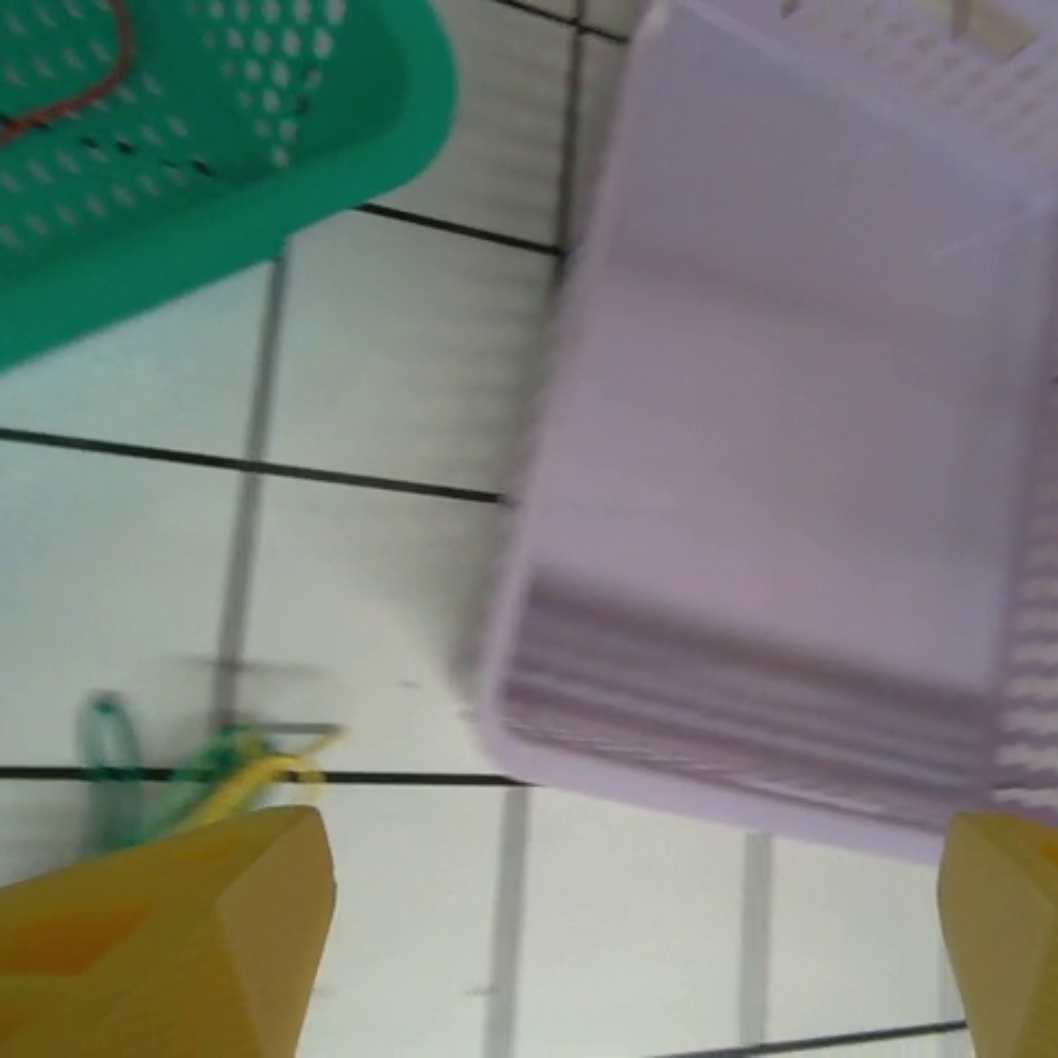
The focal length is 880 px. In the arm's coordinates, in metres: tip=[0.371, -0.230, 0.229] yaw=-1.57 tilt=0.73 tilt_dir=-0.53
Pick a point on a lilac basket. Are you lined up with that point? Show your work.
Lilac basket: at (856, 490)
Spot straight below the gripper: (361, 725)
Offset right in the picture ≈ 0.200 m
Offset up in the picture ≈ 0.095 m
Picture right, in the arm's axes = (cos(yaw), sin(yaw)) = (cos(-1.57), sin(-1.57)) = (0.001, -1.000)
Picture up, in the arm's axes = (-sin(yaw), cos(yaw)) = (1.000, 0.001)
Move = offset right × picture right + offset up × picture up = 0.200 × (0.001, -1.000) + 0.095 × (1.000, 0.001) = (0.095, -0.200) m
Goal = tip + move = (0.371, -0.230) + (0.095, -0.200) = (0.466, -0.430) m
Distance to move = √(0.095² + (-0.200)²) = 0.221 m
Lined up (within 0.02 m)? 0.221 ≥ 0.02, so no
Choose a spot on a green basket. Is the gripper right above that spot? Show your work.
Green basket: at (258, 115)
Spot straight below the gripper: (361, 725)
Offset right in the picture ≈ -0.045 m
Offset up in the picture ≈ 0.200 m
Picture right, in the arm's axes = (cos(yaw), sin(yaw)) = (cos(-1.57), sin(-1.57)) = (0.001, -1.000)
Picture up, in the arm's axes = (-sin(yaw), cos(yaw)) = (1.000, 0.001)
Move = offset right × picture right + offset up × picture up = -0.045 × (0.001, -1.000) + 0.200 × (1.000, 0.001) = (0.200, 0.045) m
Goal = tip + move = (0.371, -0.230) + (0.200, 0.045) = (0.571, -0.185) m
Distance to move = √(0.200² + 0.045²) = 0.205 m
Lined up (within 0.02 m)? 0.205 ≥ 0.02, so no
